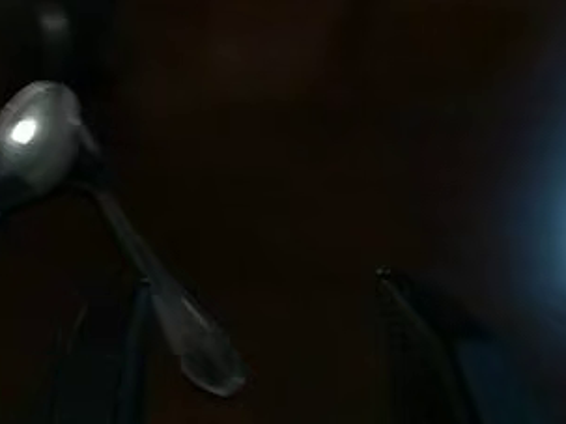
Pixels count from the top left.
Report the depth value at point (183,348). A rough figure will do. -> 9 inches.
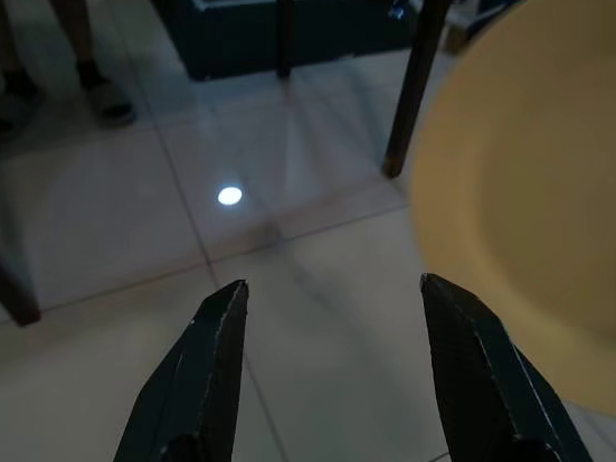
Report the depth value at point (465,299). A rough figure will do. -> 4 inches.
